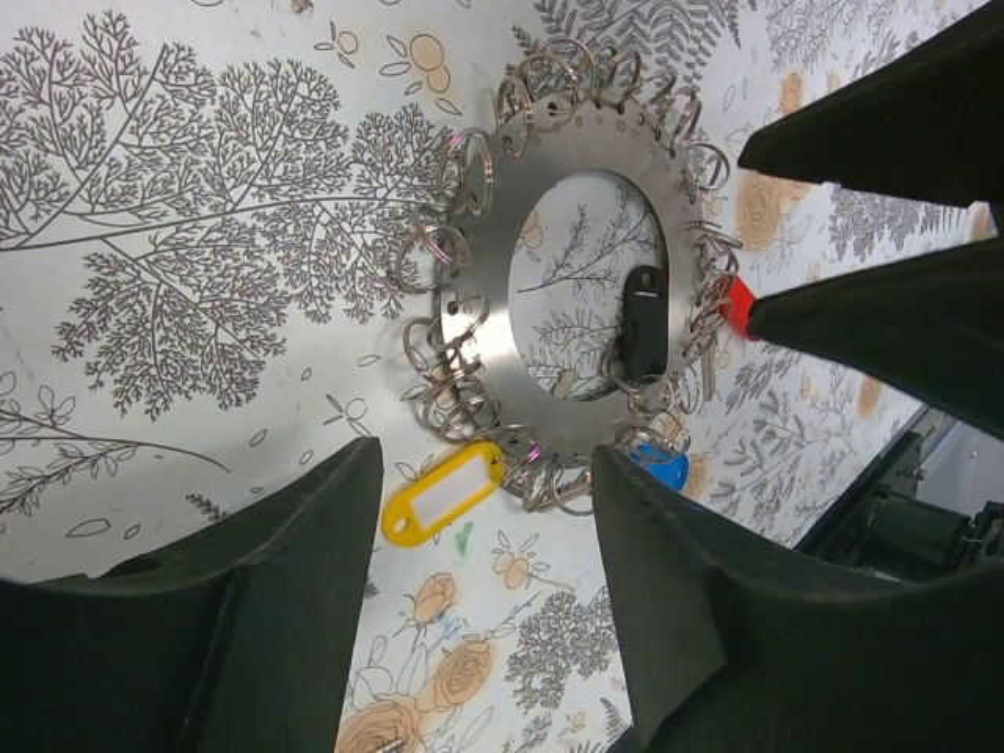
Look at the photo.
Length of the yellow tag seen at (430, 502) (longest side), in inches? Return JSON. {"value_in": 1.9}
